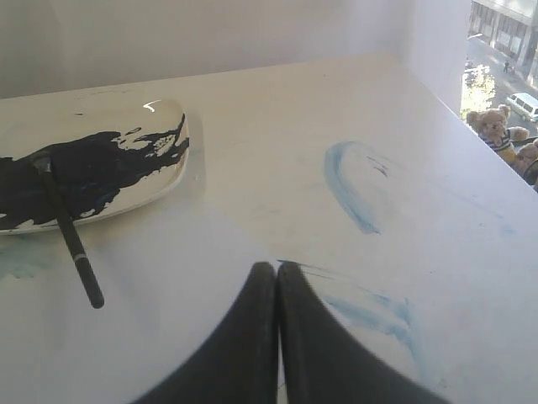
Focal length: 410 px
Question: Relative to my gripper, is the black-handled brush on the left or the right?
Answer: Left, that's it.

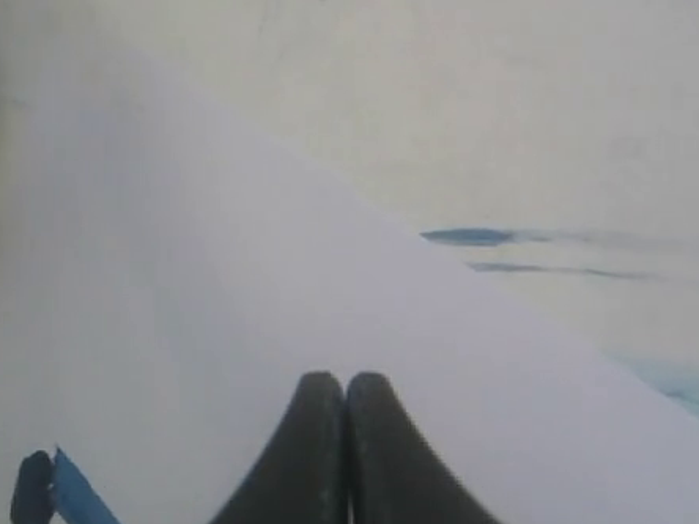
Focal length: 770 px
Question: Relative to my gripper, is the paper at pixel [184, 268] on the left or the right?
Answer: Left, that's it.

